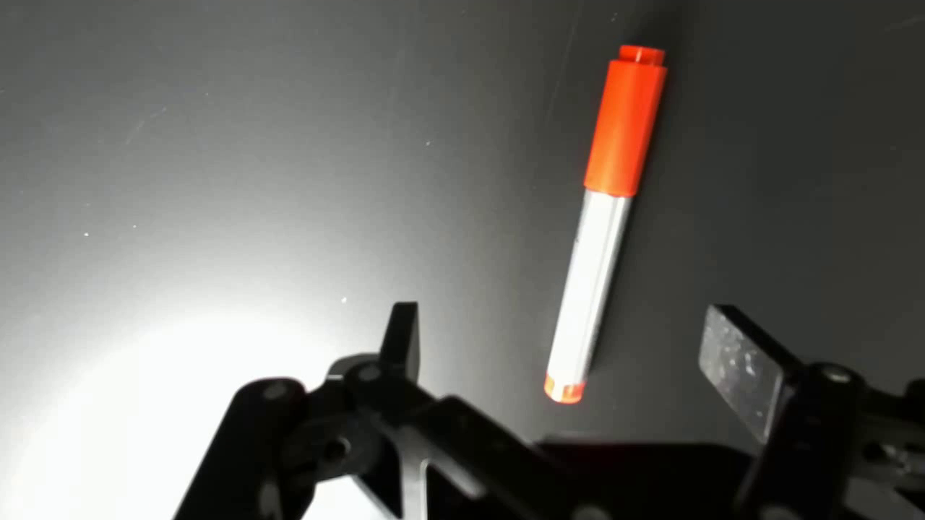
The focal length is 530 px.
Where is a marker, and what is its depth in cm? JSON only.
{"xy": [605, 222], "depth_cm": 19.3}
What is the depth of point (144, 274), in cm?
22.9
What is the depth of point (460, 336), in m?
0.232
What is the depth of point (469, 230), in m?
0.213
